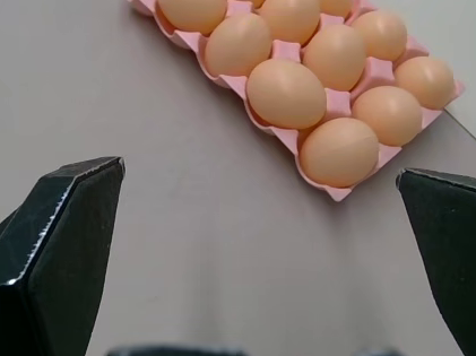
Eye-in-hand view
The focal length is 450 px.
Query: To get the tan egg located at 425,77 over to the corner egg located at 240,43, would it have to go right or left in the image?
Result: Left
Query: Is the corner egg located at 240,43 narrow enough to fit between fingers that open to 0.07 meters? True or false?
Result: True
